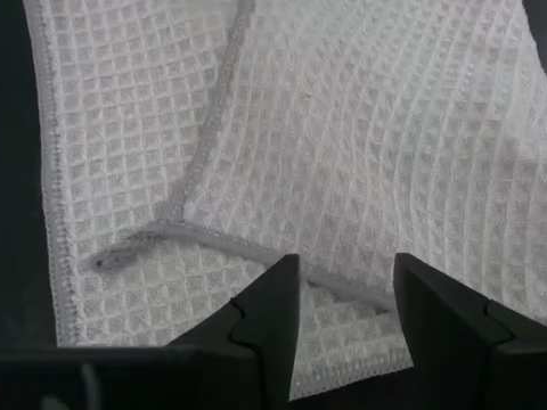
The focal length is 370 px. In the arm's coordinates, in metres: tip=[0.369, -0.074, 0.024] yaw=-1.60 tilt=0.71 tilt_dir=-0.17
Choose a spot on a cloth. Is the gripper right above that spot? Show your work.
Cloth: pixel (333, 130)
Going straight down, the gripper lands at: (340, 281)
Error right in the picture ≈ -0.003 m
Error up in the picture ≈ 0.055 m
Picture right, in the arm's axes = (cos(yaw), sin(yaw)) = (cos(-1.60), sin(-1.60)) = (-0.029, -1.000)
Picture up, in the arm's axes = (-sin(yaw), cos(yaw)) = (1.000, -0.029)
Move = error right × picture right + error up × picture up = -0.003 × (-0.029, -1.000) + 0.055 × (1.000, -0.029) = (0.055, 0.001) m
New position = tip + move = (0.369, -0.074) + (0.055, 0.001) = (0.424, -0.073) m
Length of the move = √(0.055² + 0.001²) = 0.055 m
Lined up (within 0.02 m)? 0.055 ≥ 0.02, so no
